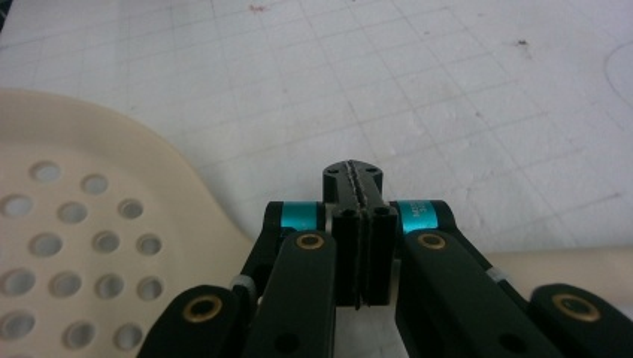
Judging by depth only, is point (112,214) nearer to the viewer than point (148,75)? Return JSON.
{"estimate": true}
Judging by depth only, is point (353,246) nearer to the viewer than point (429,118)? Return JSON.
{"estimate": true}
Judging by depth only, is point (66,140) nearer to the viewer than point (308,17)? Return JSON.
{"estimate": true}
How much distance separates the camera from point (587,266) (centimetres)? Round it. Return JSON.
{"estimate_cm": 9}
How far does point (429,118) sit from point (148,75) (centimetres)? Round it. Return JSON.
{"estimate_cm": 13}
